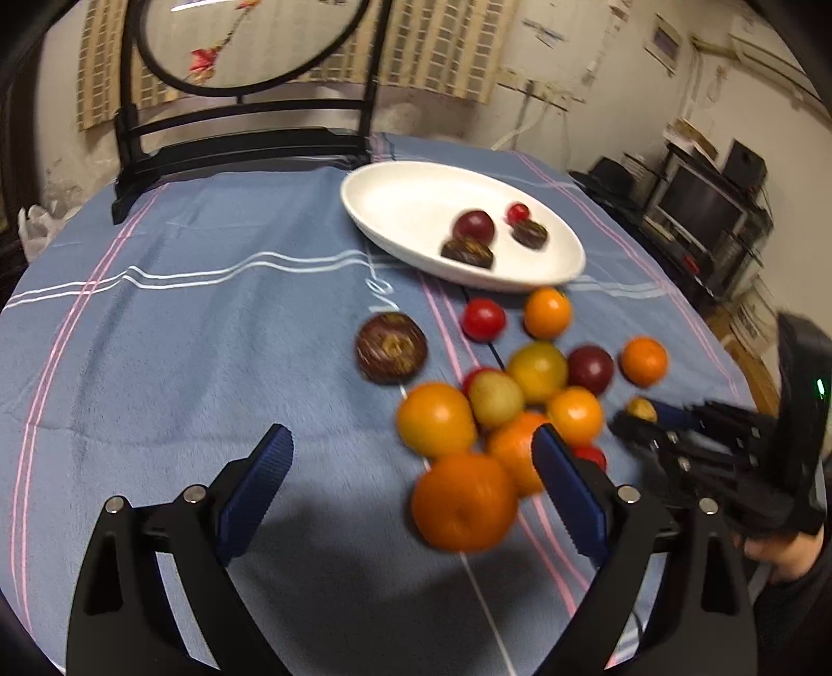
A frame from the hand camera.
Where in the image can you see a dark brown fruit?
(391, 349)
